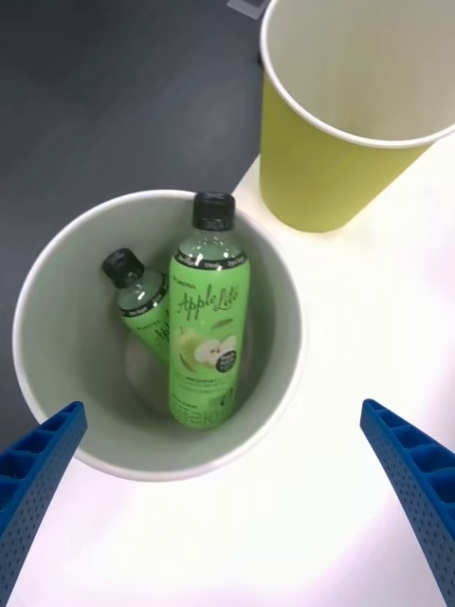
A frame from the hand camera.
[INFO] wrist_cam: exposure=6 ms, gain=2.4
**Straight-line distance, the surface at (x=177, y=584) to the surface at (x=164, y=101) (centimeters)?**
It's about 155.6 cm.

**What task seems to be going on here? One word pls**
Sorting

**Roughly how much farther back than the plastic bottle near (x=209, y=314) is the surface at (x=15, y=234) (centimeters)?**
Looks like 103.1 cm.

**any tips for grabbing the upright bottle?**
Grip gently, avoid the rim.

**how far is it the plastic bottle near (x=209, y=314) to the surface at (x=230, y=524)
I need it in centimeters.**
Roughly 30.2 cm in a straight line.

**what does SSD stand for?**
Solid-state drive

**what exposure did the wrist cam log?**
The wrist cam logged an exposure of 6 ms.

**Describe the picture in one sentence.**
Blue gripper fingers frame a white surface with two round buckets, one of which holds two green Apple Lite bottles with black caps.

